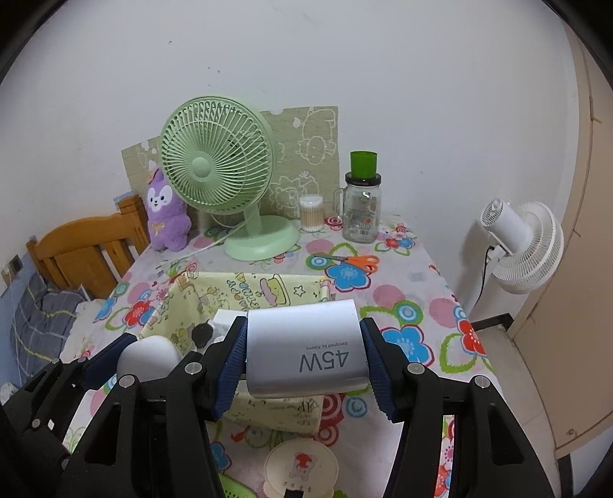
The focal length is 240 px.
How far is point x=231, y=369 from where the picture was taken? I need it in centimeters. about 8.3 centimeters
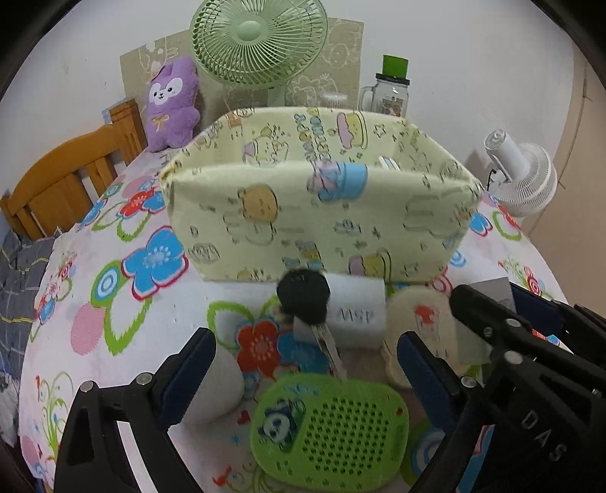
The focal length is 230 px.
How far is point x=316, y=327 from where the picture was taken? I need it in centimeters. about 12.5 centimeters
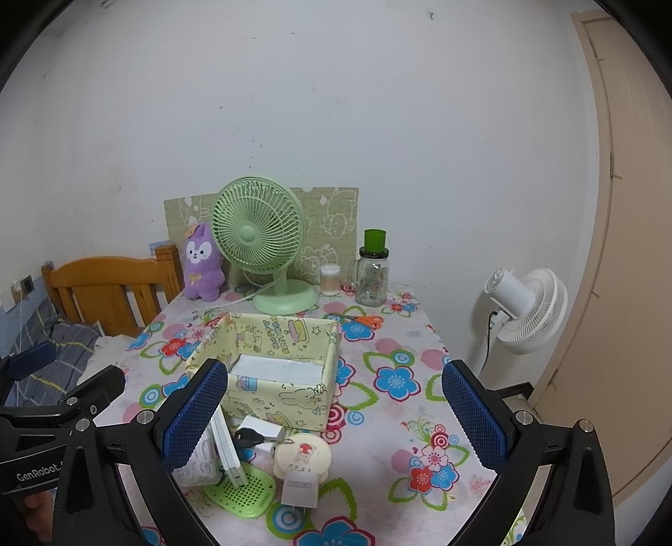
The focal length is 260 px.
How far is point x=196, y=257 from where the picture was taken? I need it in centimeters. about 63.5 centimeters
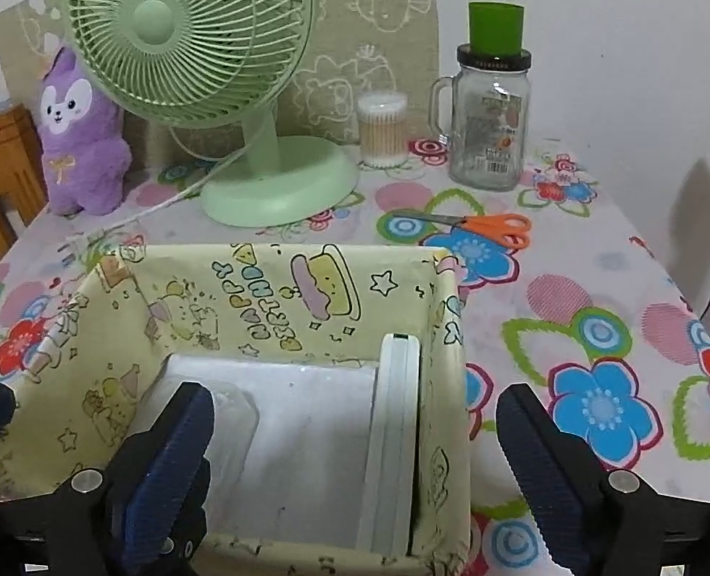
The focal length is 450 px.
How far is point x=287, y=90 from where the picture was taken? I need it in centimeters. about 50.2 centimeters
